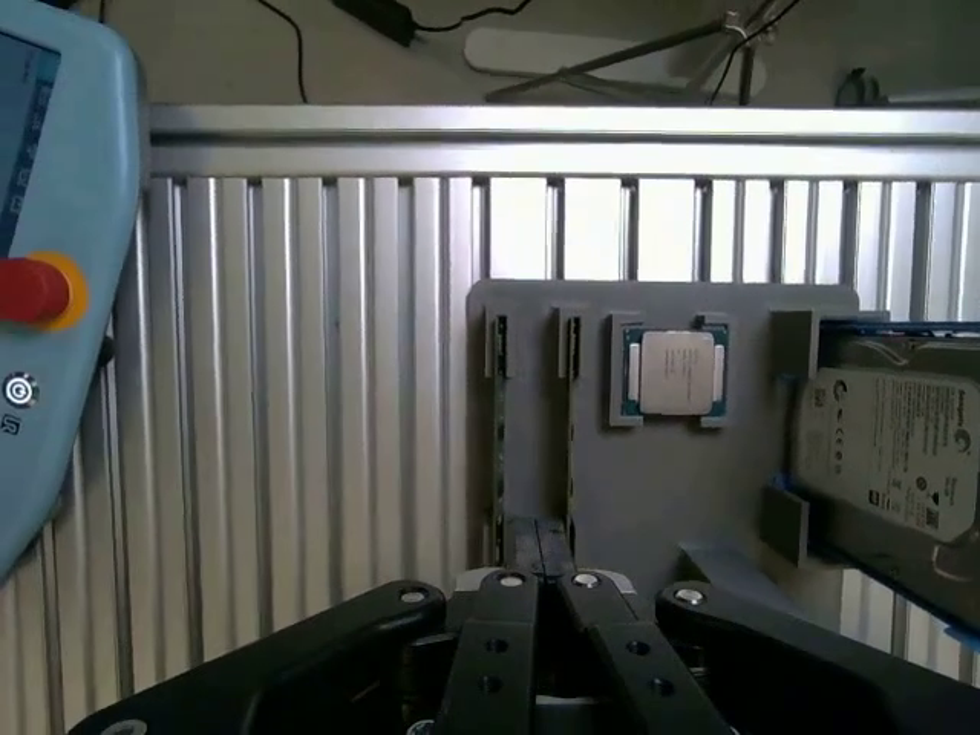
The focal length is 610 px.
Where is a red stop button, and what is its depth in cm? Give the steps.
Position in the image: (35, 291)
Opposite edges: (35, 261), (35, 323)
Span in pixels = 323 - 261 = 62 px
Physical span: about 2.7 cm
Distance from the camera = focal length * physical span / span in pixels = 610 * 2.7 / 62 = 26.6 cm
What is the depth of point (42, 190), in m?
0.275
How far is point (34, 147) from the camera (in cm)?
27.4
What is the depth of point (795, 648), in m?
0.087
